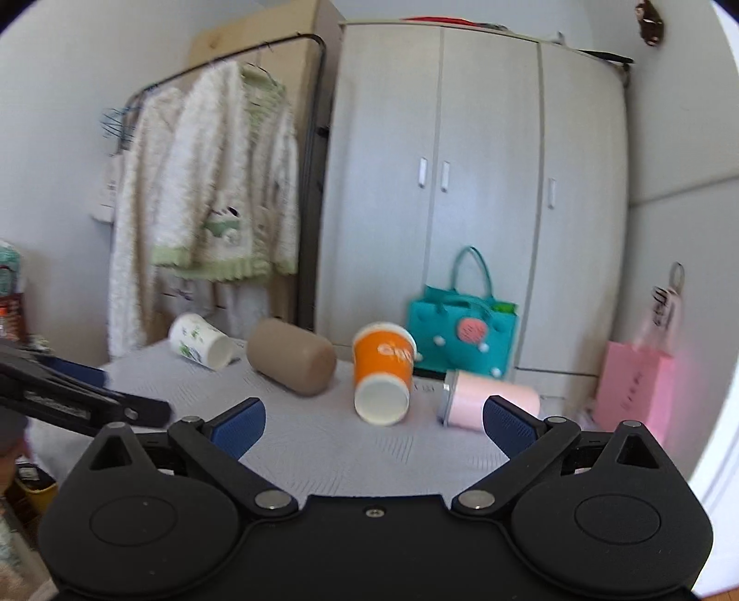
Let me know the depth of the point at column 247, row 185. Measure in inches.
32.9 inches

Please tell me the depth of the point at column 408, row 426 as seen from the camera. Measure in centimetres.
36.8 centimetres

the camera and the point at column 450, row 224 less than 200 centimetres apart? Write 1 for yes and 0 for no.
1

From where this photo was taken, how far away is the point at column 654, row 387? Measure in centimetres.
59.2 centimetres

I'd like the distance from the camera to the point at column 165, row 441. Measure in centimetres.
7.4 centimetres

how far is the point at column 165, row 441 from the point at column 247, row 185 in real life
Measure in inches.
35.7 inches

